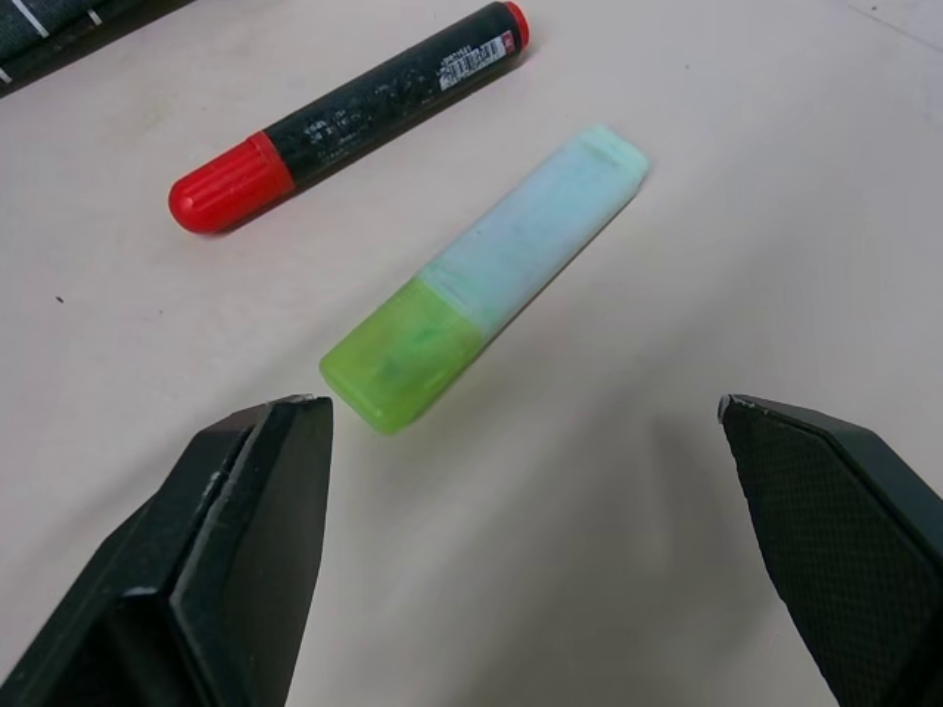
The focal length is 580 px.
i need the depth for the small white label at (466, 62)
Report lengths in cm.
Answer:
Approximately 17 cm.
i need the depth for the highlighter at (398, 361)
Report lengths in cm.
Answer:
Approximately 13 cm.
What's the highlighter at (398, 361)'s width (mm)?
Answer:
roughly 23 mm
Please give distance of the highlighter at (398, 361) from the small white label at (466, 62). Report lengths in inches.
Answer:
~4 in
